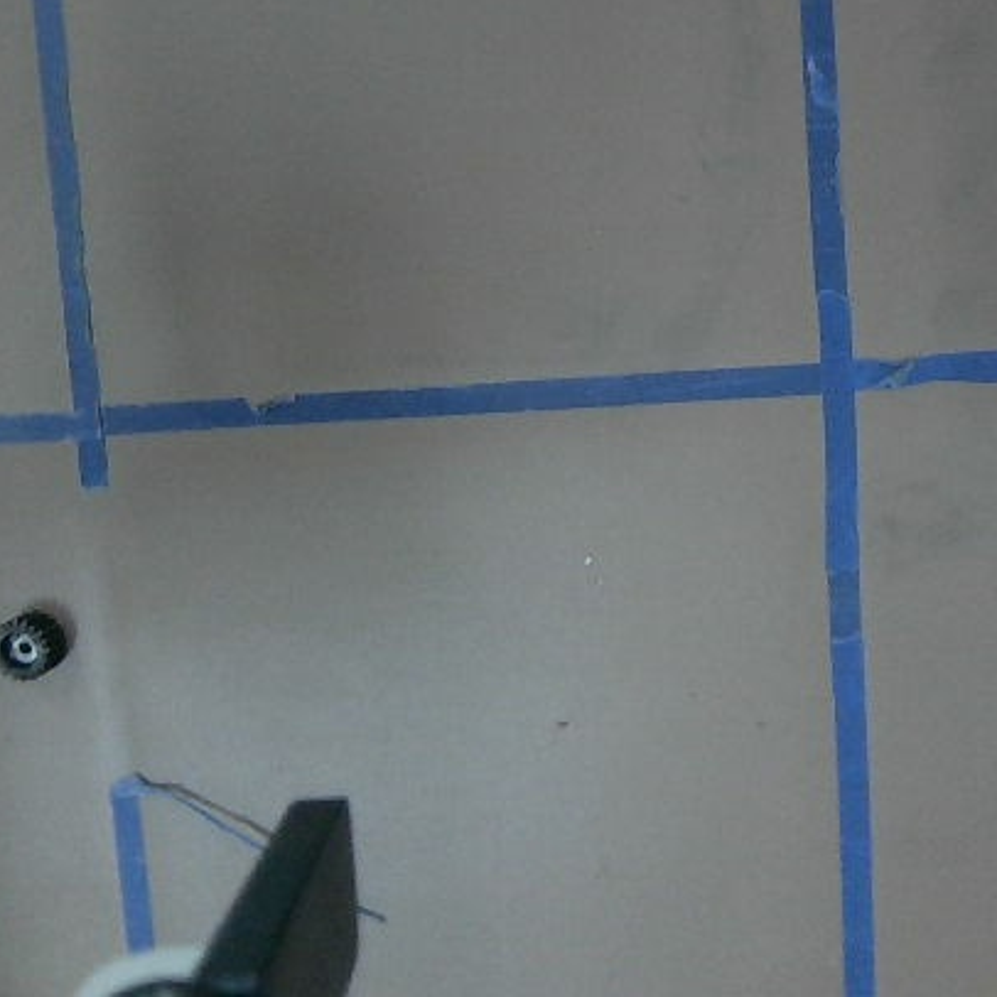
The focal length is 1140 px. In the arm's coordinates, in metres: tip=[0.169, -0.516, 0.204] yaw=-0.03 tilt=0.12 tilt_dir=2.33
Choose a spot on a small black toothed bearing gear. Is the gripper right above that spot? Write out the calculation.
Small black toothed bearing gear: pixel (28, 642)
Going straight down, the gripper lands at: (705, 569)
Offset right in the picture ~ -0.227 m
Offset up in the picture ~ -0.022 m
Picture right, in the arm's axes = (cos(yaw), sin(yaw)) = (cos(-0.03), sin(-0.03)) = (1.000, -0.030)
Picture up, in the arm's axes = (-sin(yaw), cos(yaw)) = (0.030, 1.000)
Move = offset right * picture right + offset up * picture up = -0.227 * (1.000, -0.030) + (-0.022) * (0.030, 1.000) = (-0.228, -0.015) m
Goal = tip + move = (0.169, -0.516) + (-0.228, -0.015) = (-0.059, -0.531) m
Distance to move = sqrt((-0.228)**2 + (-0.015)**2) = 0.228 m
Lined up (within 0.02 m)? 0.228 >= 0.02, so no
